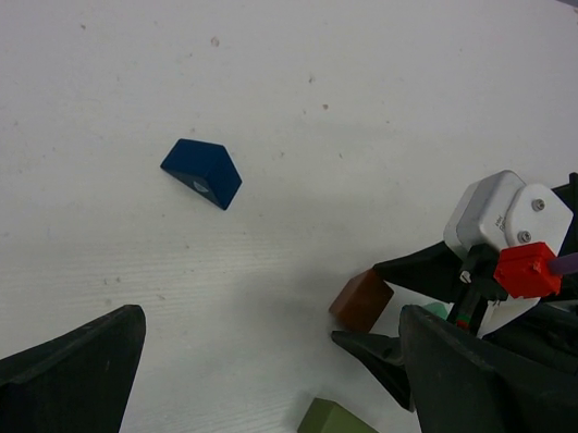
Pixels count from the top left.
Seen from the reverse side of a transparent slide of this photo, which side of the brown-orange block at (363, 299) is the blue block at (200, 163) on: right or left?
Right.

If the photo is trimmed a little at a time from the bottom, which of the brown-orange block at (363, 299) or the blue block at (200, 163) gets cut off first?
The brown-orange block.

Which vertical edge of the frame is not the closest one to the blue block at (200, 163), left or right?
Right.

